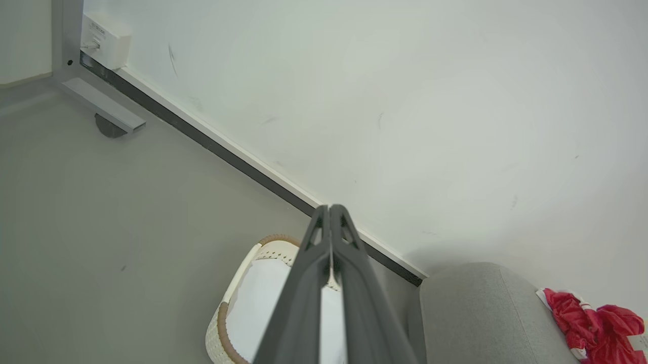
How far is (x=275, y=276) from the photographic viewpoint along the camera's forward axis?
1.696ft

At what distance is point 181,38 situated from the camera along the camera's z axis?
0.550 meters

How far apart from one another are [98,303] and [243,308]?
0.750ft

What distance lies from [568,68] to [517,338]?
54.9 cm

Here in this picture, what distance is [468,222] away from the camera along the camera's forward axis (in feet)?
2.361

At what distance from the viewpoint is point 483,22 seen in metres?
0.444

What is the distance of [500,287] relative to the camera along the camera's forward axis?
0.571m

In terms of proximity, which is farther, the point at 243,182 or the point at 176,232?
the point at 243,182

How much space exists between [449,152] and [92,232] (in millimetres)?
771

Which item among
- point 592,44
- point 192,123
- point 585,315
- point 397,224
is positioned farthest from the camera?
point 397,224

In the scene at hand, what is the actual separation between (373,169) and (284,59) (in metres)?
0.347

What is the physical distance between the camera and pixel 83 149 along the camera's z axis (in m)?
0.507

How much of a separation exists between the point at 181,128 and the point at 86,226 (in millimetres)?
354

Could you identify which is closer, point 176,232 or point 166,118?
point 176,232

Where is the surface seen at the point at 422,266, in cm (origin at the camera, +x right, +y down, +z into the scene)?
(34.8, 26.1, 86.7)

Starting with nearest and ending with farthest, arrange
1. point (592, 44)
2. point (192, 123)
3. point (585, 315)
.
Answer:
1. point (592, 44)
2. point (585, 315)
3. point (192, 123)

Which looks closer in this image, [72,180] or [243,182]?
[72,180]

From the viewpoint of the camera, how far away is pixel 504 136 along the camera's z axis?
559 millimetres

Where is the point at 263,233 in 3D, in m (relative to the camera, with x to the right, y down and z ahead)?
(-0.163, 0.110, 0.660)

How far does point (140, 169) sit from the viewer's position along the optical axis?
56.2 cm

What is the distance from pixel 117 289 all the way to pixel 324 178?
51.4 centimetres

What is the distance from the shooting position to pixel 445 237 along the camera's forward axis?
768mm

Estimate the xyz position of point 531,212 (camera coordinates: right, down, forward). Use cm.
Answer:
(56.9, 5.3, 66.1)
